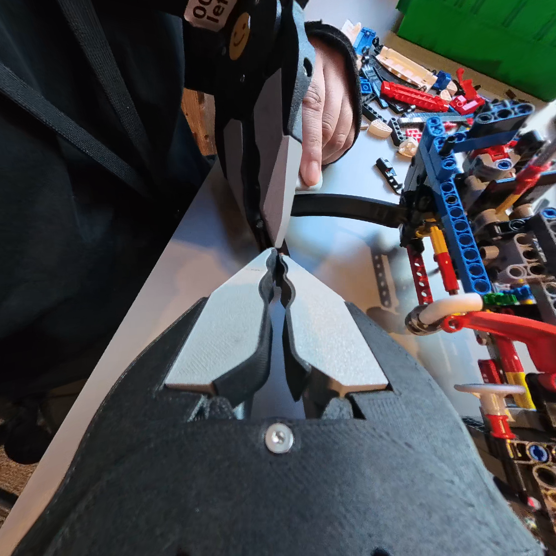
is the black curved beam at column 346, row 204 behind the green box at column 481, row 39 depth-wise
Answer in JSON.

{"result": false}

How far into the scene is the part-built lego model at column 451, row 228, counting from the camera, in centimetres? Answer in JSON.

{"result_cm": 11.4}

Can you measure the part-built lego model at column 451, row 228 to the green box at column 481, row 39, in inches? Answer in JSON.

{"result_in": 17.9}

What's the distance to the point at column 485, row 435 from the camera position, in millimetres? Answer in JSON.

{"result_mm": 102}

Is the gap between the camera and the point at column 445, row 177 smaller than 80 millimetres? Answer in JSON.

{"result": false}

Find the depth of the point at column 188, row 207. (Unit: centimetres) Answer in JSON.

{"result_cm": 19.9}

